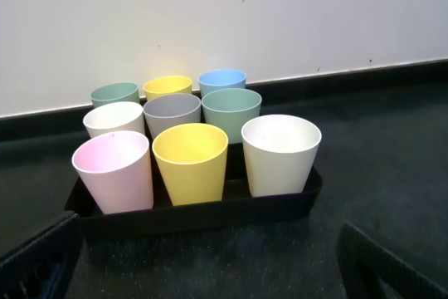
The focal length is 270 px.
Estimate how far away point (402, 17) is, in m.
0.468
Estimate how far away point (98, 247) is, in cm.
27.2
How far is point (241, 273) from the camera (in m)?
0.235
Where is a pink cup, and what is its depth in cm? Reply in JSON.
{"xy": [114, 171], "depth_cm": 23.6}
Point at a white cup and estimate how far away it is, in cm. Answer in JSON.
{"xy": [282, 154], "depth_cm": 23.6}
